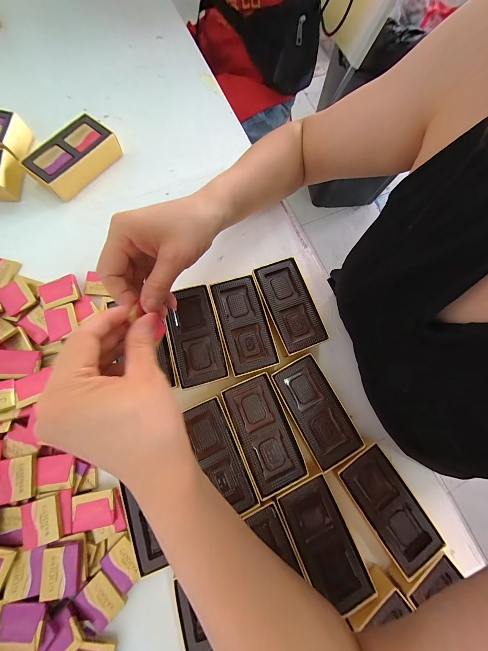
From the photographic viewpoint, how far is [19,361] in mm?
250

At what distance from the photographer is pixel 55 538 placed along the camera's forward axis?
215mm

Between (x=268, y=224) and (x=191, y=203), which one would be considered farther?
(x=268, y=224)

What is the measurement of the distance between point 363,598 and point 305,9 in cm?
96.8

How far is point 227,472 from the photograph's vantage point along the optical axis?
0.24 meters

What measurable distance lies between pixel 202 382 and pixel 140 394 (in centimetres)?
11.5

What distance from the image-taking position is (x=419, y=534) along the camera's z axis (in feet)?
0.78

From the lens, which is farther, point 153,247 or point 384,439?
point 384,439

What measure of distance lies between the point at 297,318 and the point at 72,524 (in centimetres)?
31.6

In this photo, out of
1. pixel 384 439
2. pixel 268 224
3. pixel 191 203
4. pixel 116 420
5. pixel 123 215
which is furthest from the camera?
pixel 268 224

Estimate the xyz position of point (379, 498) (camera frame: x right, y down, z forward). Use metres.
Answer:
(0.143, 0.182, 0.239)

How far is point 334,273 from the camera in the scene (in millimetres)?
545

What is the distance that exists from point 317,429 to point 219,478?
11.6 cm

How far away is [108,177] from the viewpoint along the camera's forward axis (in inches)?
12.99

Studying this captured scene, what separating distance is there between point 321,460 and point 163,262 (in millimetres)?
252

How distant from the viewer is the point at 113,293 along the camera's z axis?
18.1 centimetres

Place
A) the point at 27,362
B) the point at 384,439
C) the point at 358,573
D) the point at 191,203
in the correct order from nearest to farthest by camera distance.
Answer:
the point at 191,203, the point at 358,573, the point at 27,362, the point at 384,439

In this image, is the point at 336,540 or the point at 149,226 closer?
the point at 149,226

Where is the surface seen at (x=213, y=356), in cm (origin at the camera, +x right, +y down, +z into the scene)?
(-3.5, 3.5, 26.4)

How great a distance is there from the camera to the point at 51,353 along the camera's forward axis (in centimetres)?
27.2

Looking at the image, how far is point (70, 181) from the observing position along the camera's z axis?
304 millimetres

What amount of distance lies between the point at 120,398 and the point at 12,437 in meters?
0.21

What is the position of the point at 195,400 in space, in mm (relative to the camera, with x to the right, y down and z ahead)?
(-52, 81, 245)
